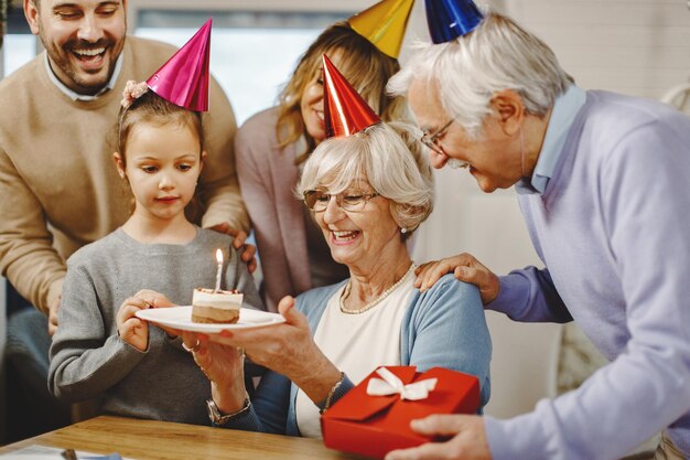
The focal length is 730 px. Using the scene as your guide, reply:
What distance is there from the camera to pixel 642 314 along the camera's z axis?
1106 millimetres

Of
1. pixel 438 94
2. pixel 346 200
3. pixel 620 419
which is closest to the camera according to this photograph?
pixel 620 419

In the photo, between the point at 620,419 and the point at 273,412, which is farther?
the point at 273,412

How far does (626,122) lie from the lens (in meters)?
1.18

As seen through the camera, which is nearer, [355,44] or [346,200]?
[346,200]

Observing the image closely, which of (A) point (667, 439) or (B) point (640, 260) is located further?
(A) point (667, 439)

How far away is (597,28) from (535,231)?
114 cm

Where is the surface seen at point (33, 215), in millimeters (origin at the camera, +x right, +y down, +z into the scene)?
(-892, -41, 2090)

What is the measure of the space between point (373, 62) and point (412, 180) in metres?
0.46

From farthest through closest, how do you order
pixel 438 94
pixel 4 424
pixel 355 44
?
pixel 4 424, pixel 355 44, pixel 438 94

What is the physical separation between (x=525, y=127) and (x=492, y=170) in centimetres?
10

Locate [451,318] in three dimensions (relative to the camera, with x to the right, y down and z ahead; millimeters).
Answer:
(221, 183, 1517)

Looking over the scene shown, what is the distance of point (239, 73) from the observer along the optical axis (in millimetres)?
2404

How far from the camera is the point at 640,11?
91.7 inches

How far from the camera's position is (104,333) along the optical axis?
1763mm

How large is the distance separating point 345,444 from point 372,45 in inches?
46.2

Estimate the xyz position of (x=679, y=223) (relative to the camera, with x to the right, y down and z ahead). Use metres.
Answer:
(0.50, -0.01, 1.09)

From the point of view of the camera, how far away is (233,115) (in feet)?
7.14

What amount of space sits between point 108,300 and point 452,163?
35.9 inches

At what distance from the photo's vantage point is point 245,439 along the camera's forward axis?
145 cm

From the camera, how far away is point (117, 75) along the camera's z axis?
2053 mm

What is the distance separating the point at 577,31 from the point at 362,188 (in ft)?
3.68

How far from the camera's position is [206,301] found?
137 cm
